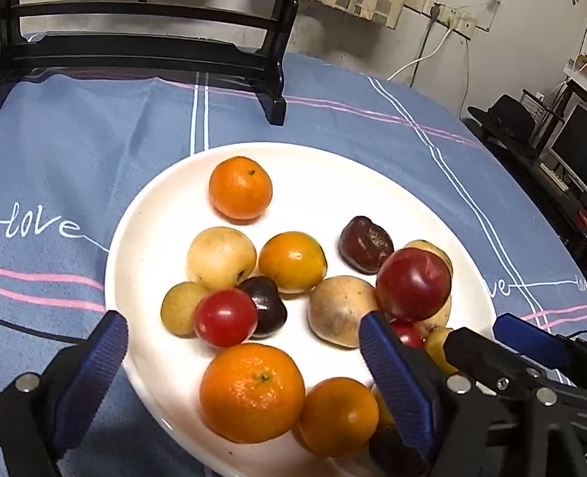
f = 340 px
the spot at pixel (x=234, y=461) distance from lens (cm): 11.5
lens-to-white plate @ (x=153, y=225) distance (cm): 19.1
lens-to-spot at pixel (x=395, y=176) distance (cm): 35.7
the spot at pixel (x=142, y=145) z-depth (cm): 26.5
the spot at pixel (x=147, y=83) minus the blue-clothed desk @ (x=75, y=147) depth (cm): 11.6
farther of the spot at pixel (x=404, y=220) and the spot at pixel (x=145, y=66): spot at pixel (x=145, y=66)
